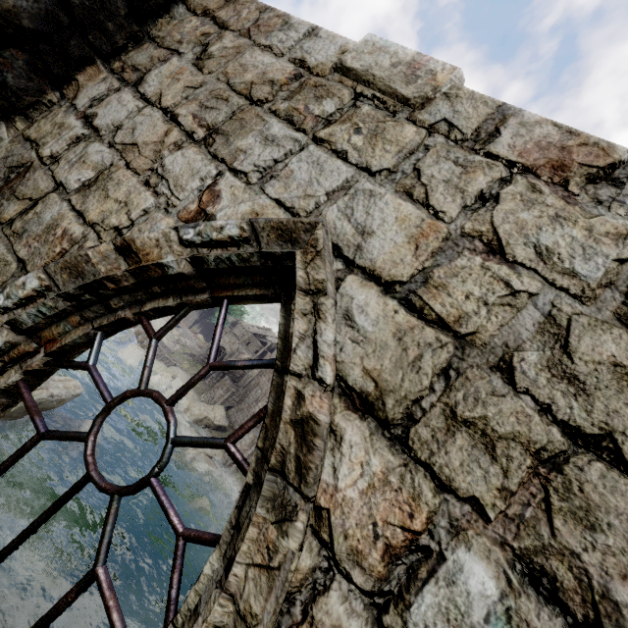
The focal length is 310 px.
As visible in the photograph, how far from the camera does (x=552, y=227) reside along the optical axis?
1.28 meters

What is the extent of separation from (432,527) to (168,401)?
1.23 metres

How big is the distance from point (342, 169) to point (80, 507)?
20768 millimetres

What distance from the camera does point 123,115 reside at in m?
2.18

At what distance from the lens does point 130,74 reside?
7.80 feet

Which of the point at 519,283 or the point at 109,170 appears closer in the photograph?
the point at 519,283

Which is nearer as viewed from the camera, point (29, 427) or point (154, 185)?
point (154, 185)

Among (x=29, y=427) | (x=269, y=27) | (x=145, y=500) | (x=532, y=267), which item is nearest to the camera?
(x=532, y=267)

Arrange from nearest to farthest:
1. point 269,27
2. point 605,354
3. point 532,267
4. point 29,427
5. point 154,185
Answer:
point 605,354 → point 532,267 → point 154,185 → point 269,27 → point 29,427

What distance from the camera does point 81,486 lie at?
1.45 m

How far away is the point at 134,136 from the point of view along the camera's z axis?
2059 millimetres

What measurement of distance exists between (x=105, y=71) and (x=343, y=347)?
9.68 feet

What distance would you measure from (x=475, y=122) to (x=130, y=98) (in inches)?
90.7

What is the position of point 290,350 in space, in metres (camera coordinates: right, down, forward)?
(-0.10, 0.15, 1.31)

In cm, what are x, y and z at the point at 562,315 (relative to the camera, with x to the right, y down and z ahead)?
(91, 1, 115)

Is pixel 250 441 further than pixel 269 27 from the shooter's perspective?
Yes

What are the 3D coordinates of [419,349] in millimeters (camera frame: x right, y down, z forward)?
(402, 136, 1195)

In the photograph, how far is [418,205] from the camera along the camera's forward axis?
1444mm

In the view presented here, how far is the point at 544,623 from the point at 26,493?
19801mm

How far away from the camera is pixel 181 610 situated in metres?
1.15

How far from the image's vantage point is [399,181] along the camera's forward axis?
4.98 feet

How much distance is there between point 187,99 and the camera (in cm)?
211

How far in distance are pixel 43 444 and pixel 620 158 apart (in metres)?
23.1
